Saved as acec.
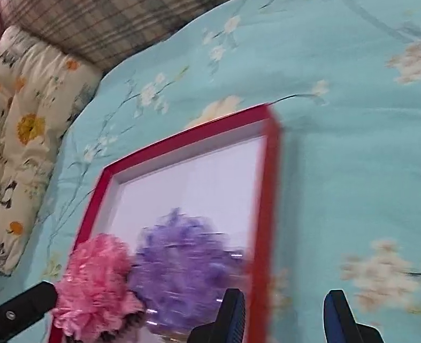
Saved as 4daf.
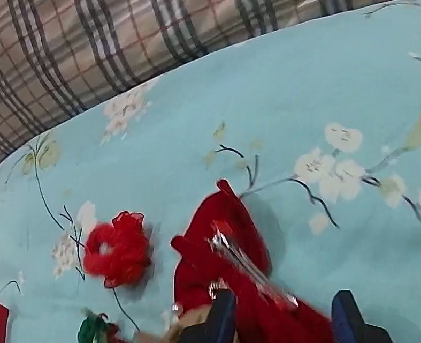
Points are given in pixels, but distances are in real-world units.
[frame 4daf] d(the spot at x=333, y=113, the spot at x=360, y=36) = 3 inches.
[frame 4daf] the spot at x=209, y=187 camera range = 9 inches.
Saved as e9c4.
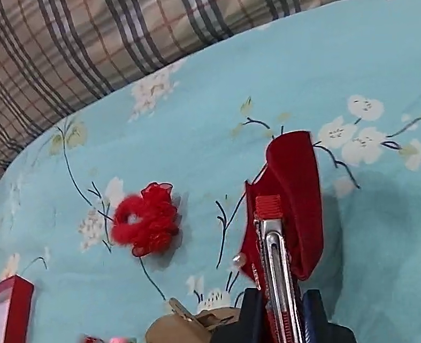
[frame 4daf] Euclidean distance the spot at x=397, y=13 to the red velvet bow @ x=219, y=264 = 9 inches.
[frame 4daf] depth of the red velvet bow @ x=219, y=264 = 6 inches.
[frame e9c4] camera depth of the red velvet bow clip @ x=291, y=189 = 4 inches.
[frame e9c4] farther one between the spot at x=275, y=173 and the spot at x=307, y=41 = The spot at x=307, y=41.
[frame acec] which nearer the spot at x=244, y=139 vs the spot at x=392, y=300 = The spot at x=392, y=300.
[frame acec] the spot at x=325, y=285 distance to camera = 7 inches.
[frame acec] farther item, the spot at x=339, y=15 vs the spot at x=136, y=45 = The spot at x=136, y=45.
